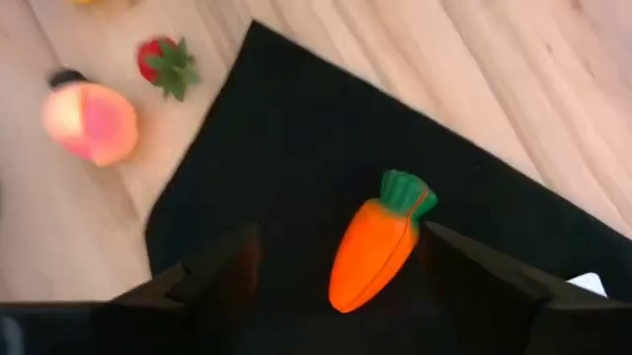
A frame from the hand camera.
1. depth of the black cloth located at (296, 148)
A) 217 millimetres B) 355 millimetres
A
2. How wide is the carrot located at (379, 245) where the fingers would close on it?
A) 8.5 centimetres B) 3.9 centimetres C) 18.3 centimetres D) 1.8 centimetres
B
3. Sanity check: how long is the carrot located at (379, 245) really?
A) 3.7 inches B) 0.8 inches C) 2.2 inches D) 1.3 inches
A
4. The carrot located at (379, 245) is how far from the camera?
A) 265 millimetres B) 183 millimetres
B
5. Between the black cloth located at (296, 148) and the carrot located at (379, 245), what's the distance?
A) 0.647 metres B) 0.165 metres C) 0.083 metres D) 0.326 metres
C
